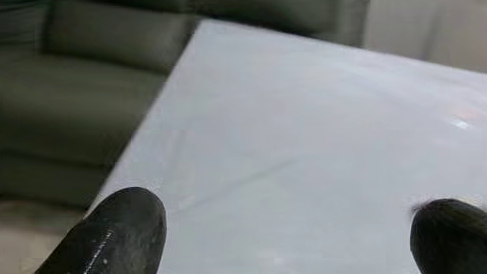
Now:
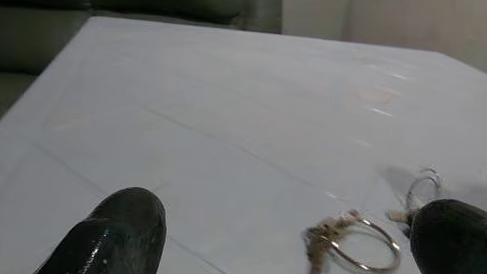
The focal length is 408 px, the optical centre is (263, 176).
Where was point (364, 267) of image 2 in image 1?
hidden
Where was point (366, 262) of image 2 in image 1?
hidden
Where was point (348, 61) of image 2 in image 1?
[437, 81]
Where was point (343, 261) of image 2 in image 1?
hidden
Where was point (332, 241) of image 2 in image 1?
hidden
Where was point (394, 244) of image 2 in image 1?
out of view
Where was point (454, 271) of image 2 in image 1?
on the gripper
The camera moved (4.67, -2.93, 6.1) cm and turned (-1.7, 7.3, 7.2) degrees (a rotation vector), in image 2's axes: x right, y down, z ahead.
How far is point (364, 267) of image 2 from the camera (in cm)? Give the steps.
In image 1: hidden, so can't triangulate
Depth ≈ 20.4 cm
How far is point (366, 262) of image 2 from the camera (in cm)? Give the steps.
In image 1: hidden, so can't triangulate
Depth ≈ 21.1 cm
